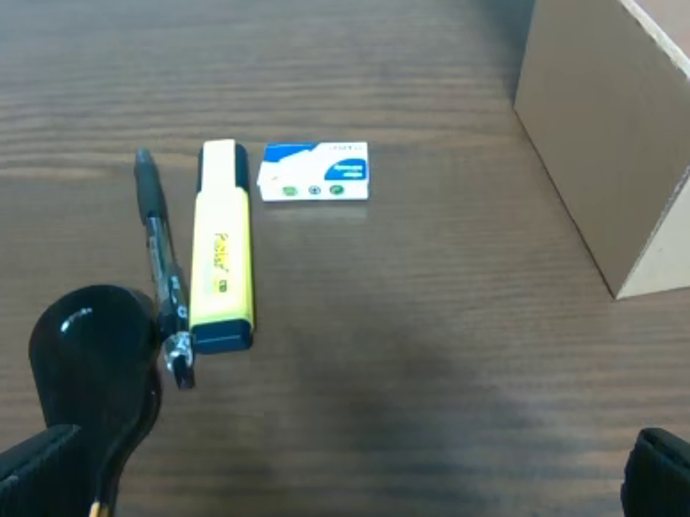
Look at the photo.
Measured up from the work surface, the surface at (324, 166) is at 0.6 inches.
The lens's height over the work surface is 8.3 inches.
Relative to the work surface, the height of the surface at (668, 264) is 1.0 inches.
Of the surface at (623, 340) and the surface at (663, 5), the surface at (623, 340) is lower.
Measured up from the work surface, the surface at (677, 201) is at 2.4 inches.
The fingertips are 4.5 inches off the work surface.
